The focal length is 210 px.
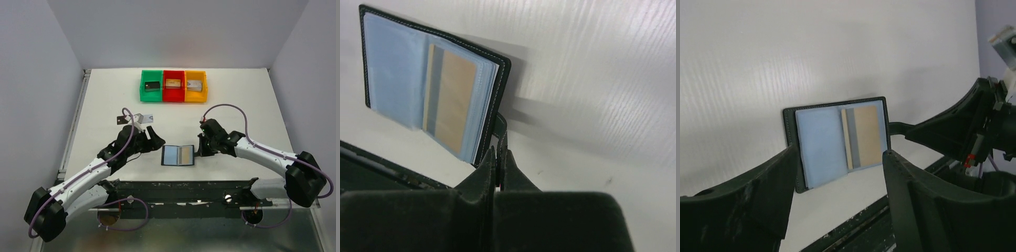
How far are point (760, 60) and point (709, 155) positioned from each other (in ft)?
0.36

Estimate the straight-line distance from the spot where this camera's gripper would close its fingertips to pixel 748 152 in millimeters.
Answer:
119

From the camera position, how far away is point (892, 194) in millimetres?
113

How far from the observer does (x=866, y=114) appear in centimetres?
31.2

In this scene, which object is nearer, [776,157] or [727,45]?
[776,157]

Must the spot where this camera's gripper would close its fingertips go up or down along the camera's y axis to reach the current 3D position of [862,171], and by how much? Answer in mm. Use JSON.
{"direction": "down", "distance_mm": 49}

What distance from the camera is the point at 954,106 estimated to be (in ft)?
0.90

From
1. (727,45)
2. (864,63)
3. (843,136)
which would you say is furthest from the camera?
(864,63)

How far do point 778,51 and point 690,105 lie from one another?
0.10 meters

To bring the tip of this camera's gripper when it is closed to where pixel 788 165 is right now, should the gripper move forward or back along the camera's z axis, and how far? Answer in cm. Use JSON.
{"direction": "back", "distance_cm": 2.8}

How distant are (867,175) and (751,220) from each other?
26.3cm

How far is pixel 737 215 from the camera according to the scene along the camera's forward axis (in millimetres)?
67

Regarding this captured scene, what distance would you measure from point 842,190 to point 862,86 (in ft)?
0.52

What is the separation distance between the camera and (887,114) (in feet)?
1.08

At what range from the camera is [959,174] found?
510 mm

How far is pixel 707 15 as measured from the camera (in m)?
0.19

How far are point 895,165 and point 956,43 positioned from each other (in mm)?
551

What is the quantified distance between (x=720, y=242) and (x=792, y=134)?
0.606ft

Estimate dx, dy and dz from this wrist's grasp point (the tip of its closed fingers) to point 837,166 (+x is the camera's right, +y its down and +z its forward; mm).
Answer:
(-10, 33, 133)

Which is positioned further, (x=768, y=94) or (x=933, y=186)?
(x=768, y=94)

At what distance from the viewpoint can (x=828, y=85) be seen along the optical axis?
27.8 centimetres

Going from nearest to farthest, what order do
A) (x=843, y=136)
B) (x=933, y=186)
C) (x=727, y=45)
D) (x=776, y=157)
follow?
(x=933, y=186) → (x=776, y=157) → (x=727, y=45) → (x=843, y=136)

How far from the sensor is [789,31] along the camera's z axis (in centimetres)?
24.2

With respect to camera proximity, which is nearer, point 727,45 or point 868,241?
point 727,45

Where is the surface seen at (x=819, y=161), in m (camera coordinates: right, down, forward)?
(-0.038, 0.042, 0.263)

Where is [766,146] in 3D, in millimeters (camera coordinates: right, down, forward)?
(-92, 20, 226)

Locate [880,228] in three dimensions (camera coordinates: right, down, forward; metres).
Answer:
(0.054, 0.172, 0.351)
